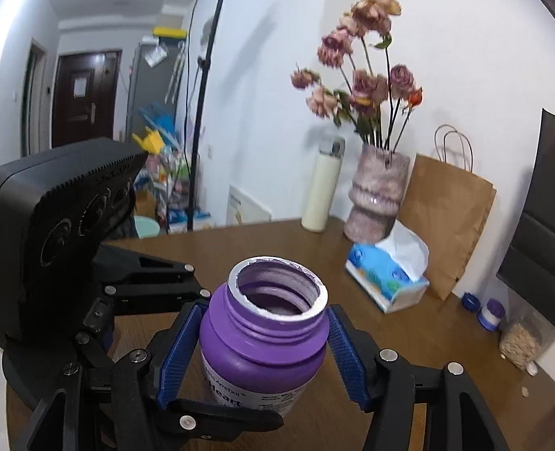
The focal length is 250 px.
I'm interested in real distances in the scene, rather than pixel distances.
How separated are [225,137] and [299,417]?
142.8cm

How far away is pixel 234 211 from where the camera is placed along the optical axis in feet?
4.428

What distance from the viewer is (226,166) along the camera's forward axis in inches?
54.91

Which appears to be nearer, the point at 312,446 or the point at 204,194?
the point at 312,446

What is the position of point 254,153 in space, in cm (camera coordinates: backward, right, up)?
(-113.6, -10.5, 34.1)

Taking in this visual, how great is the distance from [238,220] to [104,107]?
3.397 meters

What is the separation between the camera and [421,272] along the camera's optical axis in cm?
35.9

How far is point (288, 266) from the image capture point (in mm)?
111

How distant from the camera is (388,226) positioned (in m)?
0.570

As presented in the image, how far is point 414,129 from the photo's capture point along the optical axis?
20.33 inches

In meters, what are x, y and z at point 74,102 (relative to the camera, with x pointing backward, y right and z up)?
(-2.460, -3.032, 1.988)

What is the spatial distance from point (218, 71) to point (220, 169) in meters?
0.700

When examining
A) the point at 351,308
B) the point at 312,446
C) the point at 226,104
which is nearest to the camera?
the point at 312,446

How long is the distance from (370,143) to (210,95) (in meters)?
1.389

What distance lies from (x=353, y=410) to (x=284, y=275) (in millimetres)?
209

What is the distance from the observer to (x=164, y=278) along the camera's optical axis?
0.485 ft

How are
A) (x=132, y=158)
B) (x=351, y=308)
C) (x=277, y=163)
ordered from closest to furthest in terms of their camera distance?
(x=132, y=158)
(x=351, y=308)
(x=277, y=163)

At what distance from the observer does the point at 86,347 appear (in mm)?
72

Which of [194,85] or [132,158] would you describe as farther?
[194,85]

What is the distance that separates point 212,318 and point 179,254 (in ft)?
1.122

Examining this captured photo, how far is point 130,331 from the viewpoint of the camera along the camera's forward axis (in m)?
0.236

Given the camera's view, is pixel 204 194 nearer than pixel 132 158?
No

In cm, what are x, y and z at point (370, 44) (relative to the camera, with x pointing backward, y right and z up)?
(-52.5, 27.1, 51.6)
